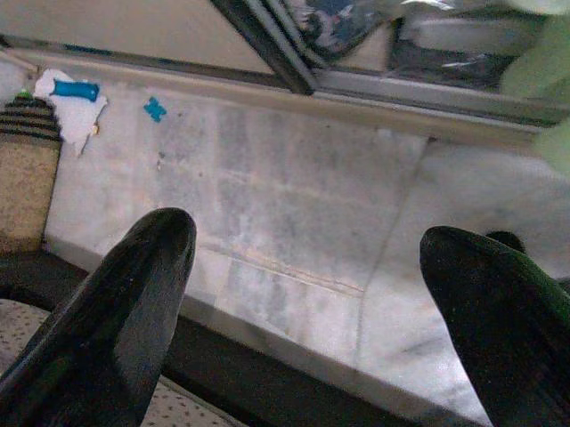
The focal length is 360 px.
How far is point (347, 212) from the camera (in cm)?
67.6
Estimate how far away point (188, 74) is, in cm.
76.5
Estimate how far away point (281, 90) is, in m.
0.673
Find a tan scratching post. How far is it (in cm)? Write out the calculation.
Location: (27, 187)
Edge pixels: (30, 94), (30, 250)
Span in the image = 250 - 94 = 156 px
True span ≈ 39.1 cm
Depth = focal length * true span / span in the image = 360 * 39.1 / 156 = 90.2 cm
